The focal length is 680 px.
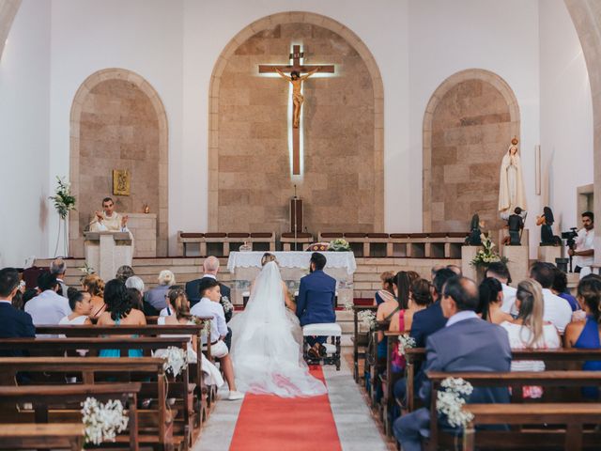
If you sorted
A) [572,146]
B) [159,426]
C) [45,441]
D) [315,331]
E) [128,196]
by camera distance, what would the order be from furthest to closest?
[128,196] > [572,146] > [315,331] > [159,426] > [45,441]

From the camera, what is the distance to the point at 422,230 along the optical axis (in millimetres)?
14773

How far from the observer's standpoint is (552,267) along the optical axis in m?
5.10

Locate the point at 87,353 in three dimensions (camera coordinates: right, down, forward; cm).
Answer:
(-146, 88, 466)

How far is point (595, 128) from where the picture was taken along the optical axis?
29.3 ft

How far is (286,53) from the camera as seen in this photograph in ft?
50.9

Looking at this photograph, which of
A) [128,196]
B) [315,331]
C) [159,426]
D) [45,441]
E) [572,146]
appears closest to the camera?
[45,441]

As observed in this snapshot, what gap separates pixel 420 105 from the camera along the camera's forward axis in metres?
15.0

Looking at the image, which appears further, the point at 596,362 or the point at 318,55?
the point at 318,55

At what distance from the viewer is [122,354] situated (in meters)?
4.54

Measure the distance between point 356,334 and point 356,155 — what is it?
28.8ft

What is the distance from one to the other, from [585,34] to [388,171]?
6.66m

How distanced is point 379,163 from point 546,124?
357 centimetres

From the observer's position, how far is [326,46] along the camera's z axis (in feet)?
50.6

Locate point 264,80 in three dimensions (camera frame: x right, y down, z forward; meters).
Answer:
(-0.82, -3.31, 15.49)

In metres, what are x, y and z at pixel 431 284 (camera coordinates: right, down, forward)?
(0.98, 0.44, 5.07)

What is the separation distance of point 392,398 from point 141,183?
1099 cm

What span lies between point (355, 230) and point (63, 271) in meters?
9.42

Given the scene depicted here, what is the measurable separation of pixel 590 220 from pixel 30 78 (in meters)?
10.00

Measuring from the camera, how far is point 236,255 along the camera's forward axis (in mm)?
10414

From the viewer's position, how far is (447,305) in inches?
133

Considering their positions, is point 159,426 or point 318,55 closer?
point 159,426
